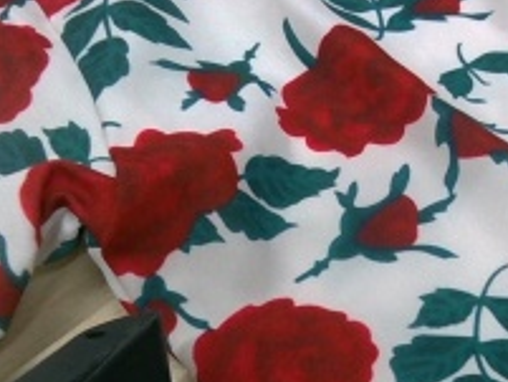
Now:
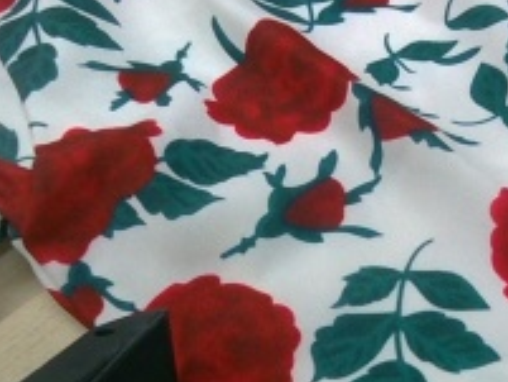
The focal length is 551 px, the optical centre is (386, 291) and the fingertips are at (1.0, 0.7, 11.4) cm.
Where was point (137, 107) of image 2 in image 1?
[207, 108]
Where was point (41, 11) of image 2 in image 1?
[112, 4]
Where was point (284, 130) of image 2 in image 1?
[355, 141]
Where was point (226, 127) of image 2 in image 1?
[297, 140]
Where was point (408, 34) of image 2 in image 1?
[481, 43]
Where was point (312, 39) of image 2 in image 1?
[385, 47]
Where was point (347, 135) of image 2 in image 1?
[421, 149]
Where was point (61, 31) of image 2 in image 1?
[133, 26]
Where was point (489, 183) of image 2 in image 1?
out of view
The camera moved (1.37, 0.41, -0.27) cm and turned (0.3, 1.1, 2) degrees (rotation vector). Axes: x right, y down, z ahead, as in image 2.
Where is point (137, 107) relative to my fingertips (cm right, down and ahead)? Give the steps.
In image 1: (207, 108)
Lens distortion: small
Without the rotation = (207, 108) rotated by (-0.3, -1.1, -2) degrees = (189, 117)
Parallax in x = 189 − 137 = 52 px
Pixels from centre = 189 − 386 = -197 px
Depth = (focal length × move right − pixels from centre × move ahead) / parallax = (551 × 1.37 − (-197) × (-0.27)) / 52 = (754.87 − 53.19) / 52 = 701.68 / 52 = 13.5 cm
Right of the camera = (x − centre x) × depth / focal length = (137 − 386) × 13.5 / 551 = -6.1 cm
Down from the camera = (y − centre y) × depth / focal length = (107 − 291) × 13.5 / 551 = -4.5 cm
From the fingertips = (right, down, depth) − fingertips = (-6.1, -4.5, 13.5) − (1.0, 0.7, 11.4) = (-7.1, -5.2, 2.1) cm
Between the fingers? no
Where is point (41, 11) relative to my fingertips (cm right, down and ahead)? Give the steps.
In image 1: (112, 4)
Lens distortion: small
Without the rotation = (112, 4) rotated by (-0.3, -1.1, -2) degrees = (90, 15)
Parallax in x = 90 − 41 = 49 px
Pixels from centre = 90 − 386 = -296 px
Depth = (focal length × move right − pixels from centre × move ahead) / parallax = (551 × 1.37 − (-296) × (-0.27)) / 49 = (754.87 − 79.92) / 49 = 674.95 / 49 = 13.8 cm
Right of the camera ≈ -8.8 cm
Down from the camera ≈ -7.1 cm
From the fingertips = (right, down, depth) − fingertips = (-8.8, -7.1, 13.8) − (1.0, 0.7, 11.4) = (-9.8, -7.8, 2.4) cm
Between the fingers? no
